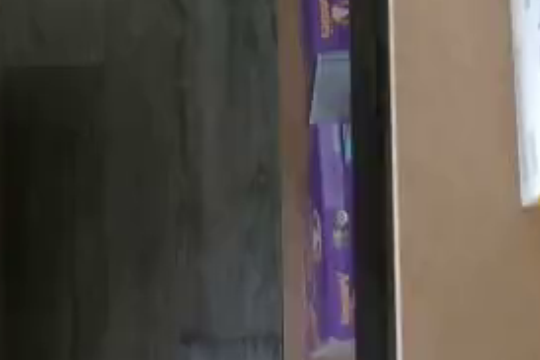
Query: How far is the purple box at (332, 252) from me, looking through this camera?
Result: Roughly 73.7 centimeters from the viewpoint.
